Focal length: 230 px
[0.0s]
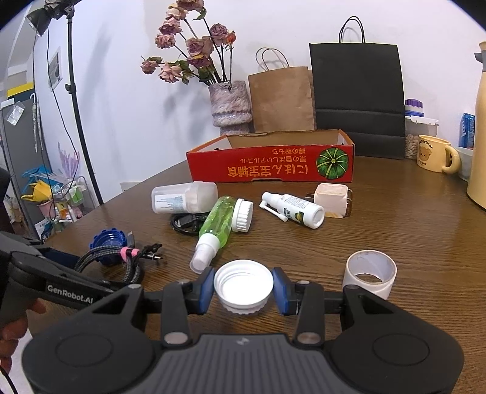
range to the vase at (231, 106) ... 64 cm
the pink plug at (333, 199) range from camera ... 27 cm
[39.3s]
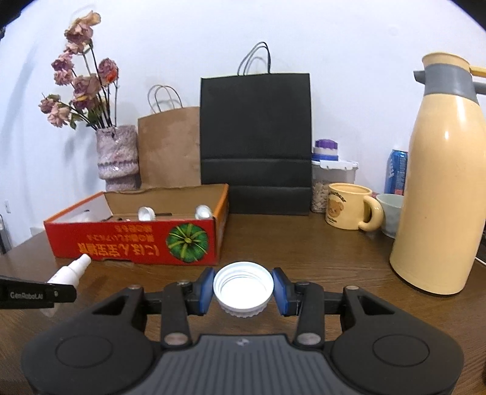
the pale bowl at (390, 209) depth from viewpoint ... 35 cm
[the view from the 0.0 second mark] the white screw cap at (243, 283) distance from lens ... 13 cm
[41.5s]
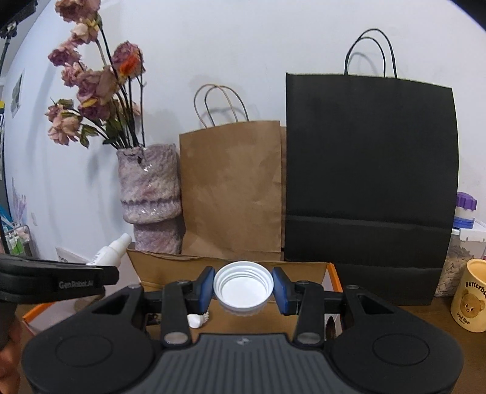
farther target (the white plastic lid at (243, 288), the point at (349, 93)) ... the point at (349, 93)
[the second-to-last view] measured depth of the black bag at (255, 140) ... 48 cm
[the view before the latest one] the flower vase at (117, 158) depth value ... 54 cm
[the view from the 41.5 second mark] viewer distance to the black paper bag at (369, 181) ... 26 cm
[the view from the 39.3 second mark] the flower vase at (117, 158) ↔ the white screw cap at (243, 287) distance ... 58 cm
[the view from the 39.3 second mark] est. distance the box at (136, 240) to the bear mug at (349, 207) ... 38 cm
